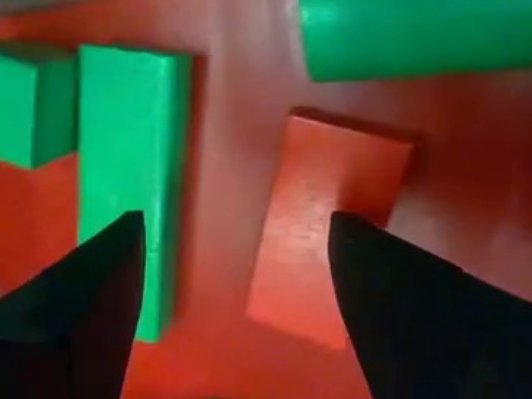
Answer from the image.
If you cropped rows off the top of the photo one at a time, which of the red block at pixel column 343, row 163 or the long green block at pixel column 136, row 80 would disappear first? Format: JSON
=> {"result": "the long green block"}
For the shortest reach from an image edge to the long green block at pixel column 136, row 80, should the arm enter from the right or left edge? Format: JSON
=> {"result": "left"}
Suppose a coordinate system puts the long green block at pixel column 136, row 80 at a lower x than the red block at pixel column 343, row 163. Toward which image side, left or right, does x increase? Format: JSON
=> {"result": "right"}
